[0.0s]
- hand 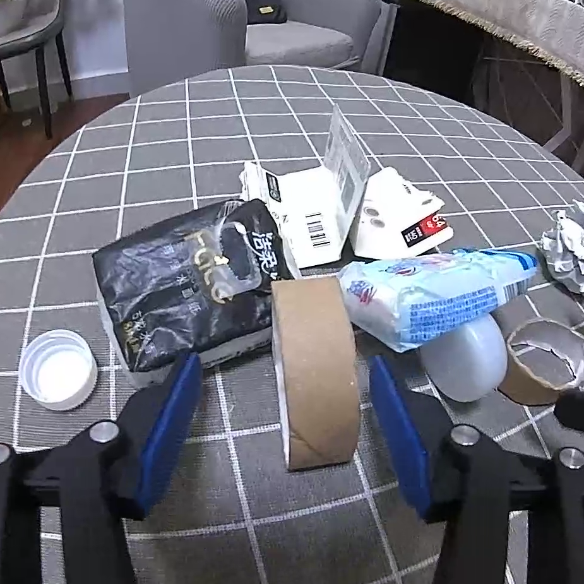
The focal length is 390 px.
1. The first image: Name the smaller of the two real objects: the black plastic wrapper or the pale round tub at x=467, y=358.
pale round tub
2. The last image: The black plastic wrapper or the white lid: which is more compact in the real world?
white lid
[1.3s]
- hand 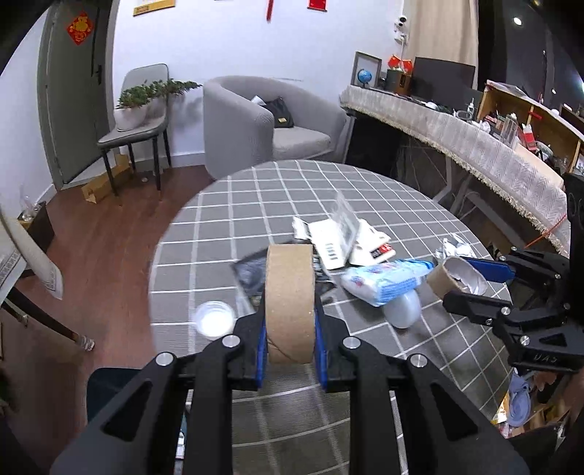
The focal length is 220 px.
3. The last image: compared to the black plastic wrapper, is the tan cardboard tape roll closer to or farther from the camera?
closer
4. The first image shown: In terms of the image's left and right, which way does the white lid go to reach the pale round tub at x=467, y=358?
right
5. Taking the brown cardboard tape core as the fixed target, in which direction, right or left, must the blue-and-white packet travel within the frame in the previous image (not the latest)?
left
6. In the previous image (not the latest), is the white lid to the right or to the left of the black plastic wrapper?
left
